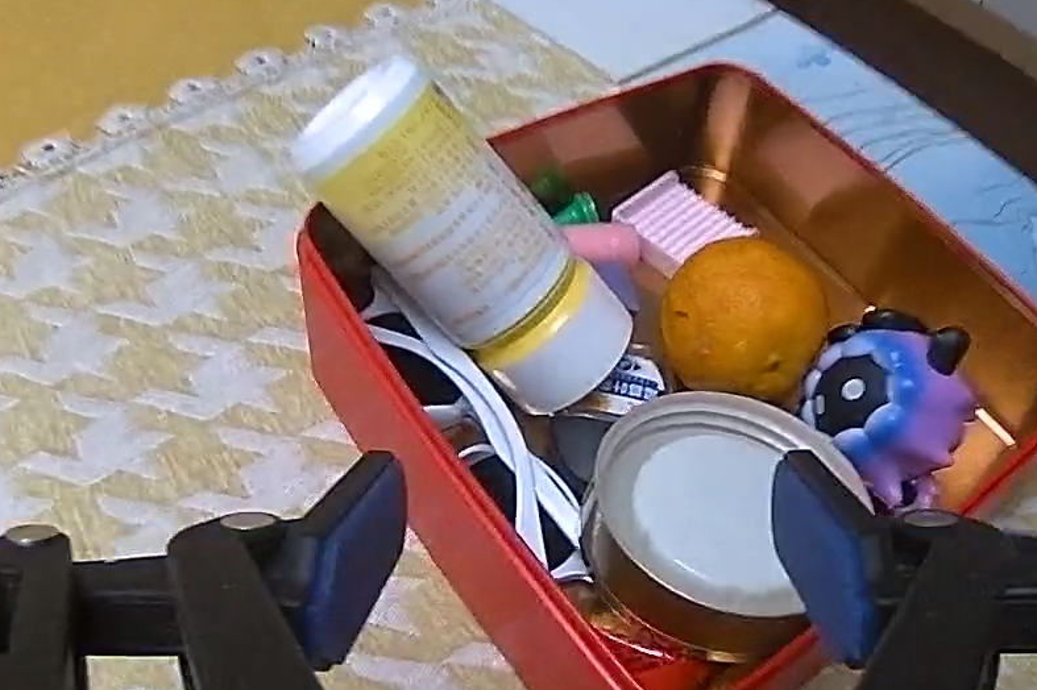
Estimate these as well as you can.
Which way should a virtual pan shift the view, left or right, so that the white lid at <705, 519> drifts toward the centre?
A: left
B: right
B
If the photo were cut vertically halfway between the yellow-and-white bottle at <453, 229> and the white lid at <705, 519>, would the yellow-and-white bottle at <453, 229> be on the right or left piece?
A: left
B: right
A
